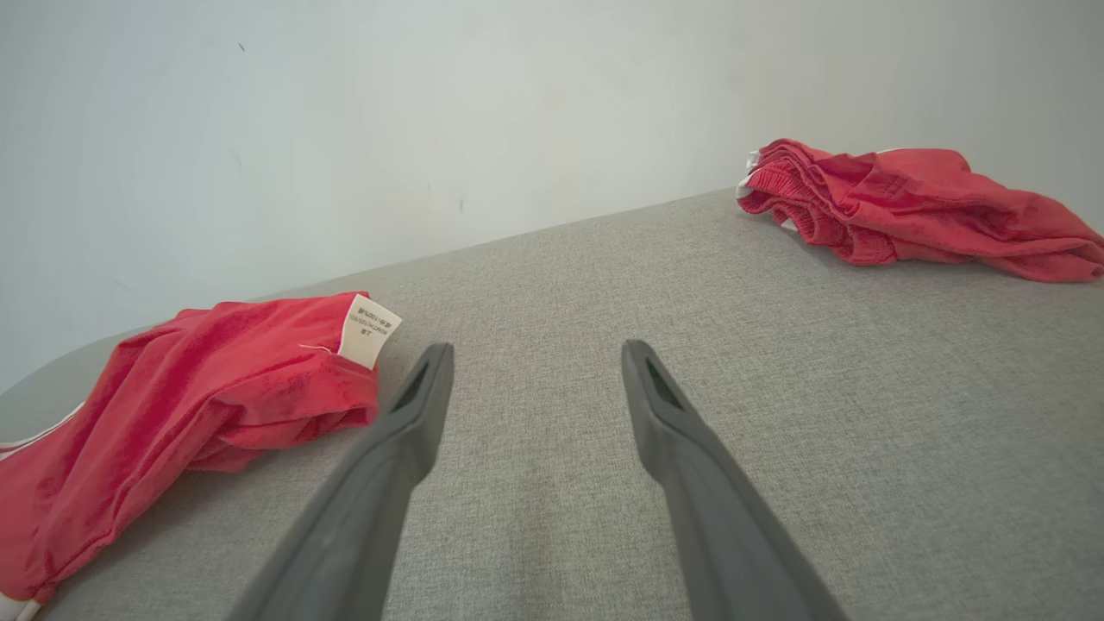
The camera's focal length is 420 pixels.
Tell me the width of the white care label in the real world. Answer in a sentence.
For the white care label, the width is 2.2 centimeters.

What's the depth to the red garment at pixel (887, 205)? Answer in a sentence.
From the lens, the red garment at pixel (887, 205) is about 22.9 centimeters away.

how big is the white care label lengthwise
Answer in a sentence.
Physically, the white care label is about 3.2 centimeters in length.

Guess how far the white care label is from the lens. Answer in a sentence.
The camera's distance to the white care label comes out to 21.1 centimeters.

